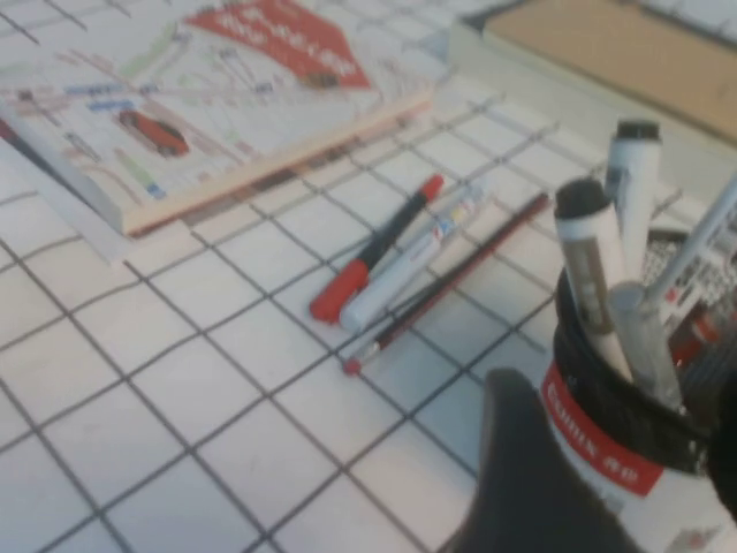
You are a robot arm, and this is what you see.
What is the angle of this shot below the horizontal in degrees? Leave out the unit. 43
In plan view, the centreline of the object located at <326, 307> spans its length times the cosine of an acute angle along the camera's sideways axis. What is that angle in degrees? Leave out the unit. 60
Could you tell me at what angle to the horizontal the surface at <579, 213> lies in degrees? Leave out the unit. 56
